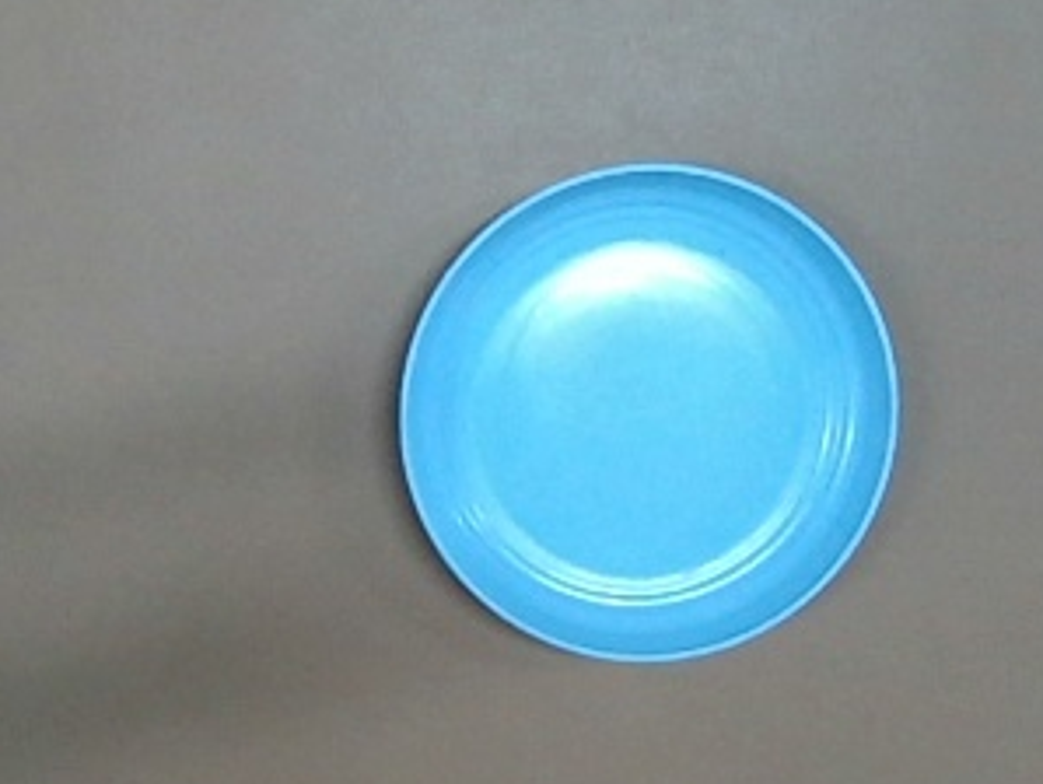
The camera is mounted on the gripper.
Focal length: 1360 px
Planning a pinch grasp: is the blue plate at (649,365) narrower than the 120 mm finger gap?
Nope
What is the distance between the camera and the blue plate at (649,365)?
Around 554 mm
